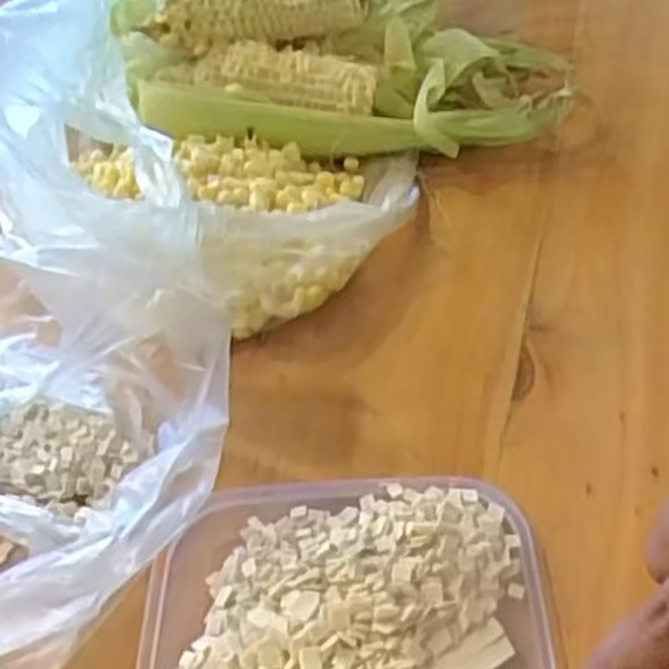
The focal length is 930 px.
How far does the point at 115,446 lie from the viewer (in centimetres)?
36.0

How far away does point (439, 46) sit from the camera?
1.533 ft

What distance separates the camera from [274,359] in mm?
396

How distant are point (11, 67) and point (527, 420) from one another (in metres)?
0.239

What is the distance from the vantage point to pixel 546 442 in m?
0.360

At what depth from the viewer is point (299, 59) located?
0.456 meters

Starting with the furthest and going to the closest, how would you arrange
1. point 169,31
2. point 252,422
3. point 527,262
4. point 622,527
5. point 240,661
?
point 169,31 → point 527,262 → point 252,422 → point 622,527 → point 240,661

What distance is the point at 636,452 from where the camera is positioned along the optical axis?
0.352 m

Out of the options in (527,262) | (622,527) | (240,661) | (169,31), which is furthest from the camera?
(169,31)

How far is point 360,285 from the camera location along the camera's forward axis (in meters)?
0.417

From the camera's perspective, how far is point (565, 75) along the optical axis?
0.477m

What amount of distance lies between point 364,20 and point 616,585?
0.991 ft

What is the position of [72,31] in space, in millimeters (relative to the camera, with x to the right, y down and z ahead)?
(-106, -123, 395)

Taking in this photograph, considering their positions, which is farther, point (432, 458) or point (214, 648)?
point (432, 458)

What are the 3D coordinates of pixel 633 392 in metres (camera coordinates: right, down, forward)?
(0.123, 0.024, 0.369)

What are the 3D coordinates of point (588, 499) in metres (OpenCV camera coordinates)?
(0.097, 0.063, 0.345)

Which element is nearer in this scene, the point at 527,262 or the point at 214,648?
the point at 214,648

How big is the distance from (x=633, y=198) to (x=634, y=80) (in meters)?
0.091

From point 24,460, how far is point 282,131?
0.194 m

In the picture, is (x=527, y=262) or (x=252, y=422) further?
(x=527, y=262)

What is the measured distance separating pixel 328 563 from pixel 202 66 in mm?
257

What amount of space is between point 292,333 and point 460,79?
6.48 inches

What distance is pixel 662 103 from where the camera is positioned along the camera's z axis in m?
0.481
